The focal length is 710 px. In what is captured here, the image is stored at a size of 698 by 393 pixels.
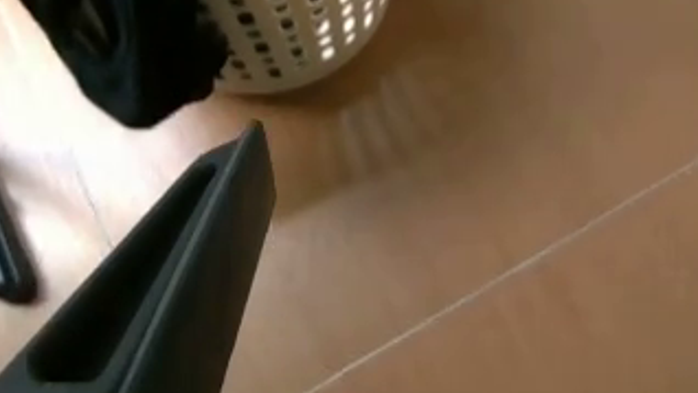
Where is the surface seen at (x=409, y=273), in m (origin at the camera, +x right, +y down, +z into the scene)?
(0.068, 0.084, 0.784)

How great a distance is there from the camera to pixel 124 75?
0.625m

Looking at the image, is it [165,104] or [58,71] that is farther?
[58,71]

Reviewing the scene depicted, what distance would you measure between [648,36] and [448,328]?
43.7 cm

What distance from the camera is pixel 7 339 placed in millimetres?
816

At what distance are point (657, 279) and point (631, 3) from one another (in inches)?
13.87

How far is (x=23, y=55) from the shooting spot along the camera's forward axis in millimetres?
914

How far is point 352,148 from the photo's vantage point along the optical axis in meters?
0.828

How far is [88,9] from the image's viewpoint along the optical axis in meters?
0.606

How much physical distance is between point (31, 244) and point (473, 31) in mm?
555

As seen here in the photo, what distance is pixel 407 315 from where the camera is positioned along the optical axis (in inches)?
30.42

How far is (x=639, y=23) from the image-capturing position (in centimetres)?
83.8

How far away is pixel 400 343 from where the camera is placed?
30.16 inches

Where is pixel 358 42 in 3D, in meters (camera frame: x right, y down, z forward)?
(0.013, -0.172, 0.803)

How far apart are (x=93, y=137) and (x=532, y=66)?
518 millimetres

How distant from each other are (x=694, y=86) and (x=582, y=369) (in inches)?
14.66

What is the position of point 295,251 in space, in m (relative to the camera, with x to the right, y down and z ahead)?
(-0.055, 0.060, 0.803)

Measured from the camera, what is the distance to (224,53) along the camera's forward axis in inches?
26.83

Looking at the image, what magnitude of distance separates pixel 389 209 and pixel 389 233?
2.8 centimetres
